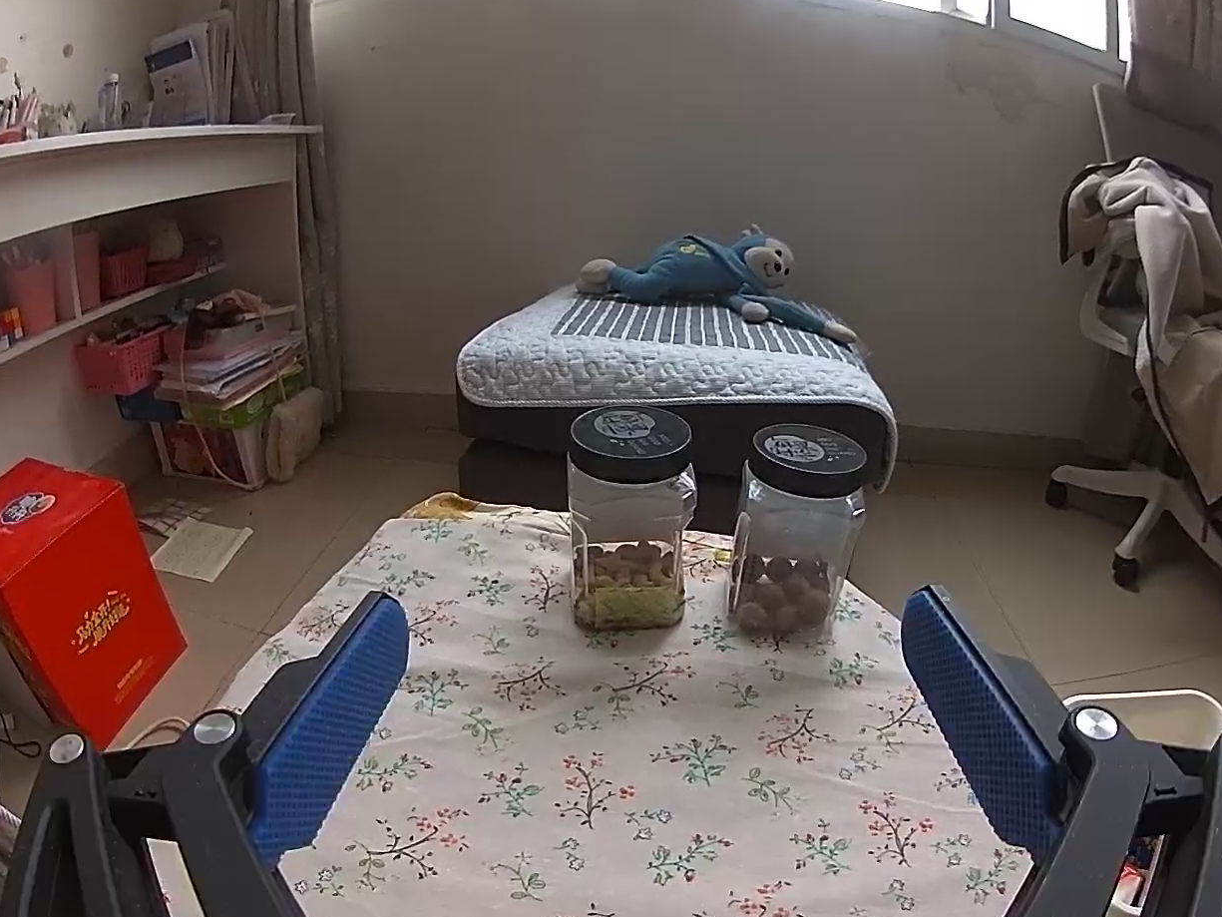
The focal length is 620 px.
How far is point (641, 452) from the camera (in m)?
0.437
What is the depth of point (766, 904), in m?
0.271
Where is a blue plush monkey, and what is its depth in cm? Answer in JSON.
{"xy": [736, 277], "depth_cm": 102.4}
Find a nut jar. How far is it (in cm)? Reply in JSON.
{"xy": [630, 475], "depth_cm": 43.2}
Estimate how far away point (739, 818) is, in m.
0.330
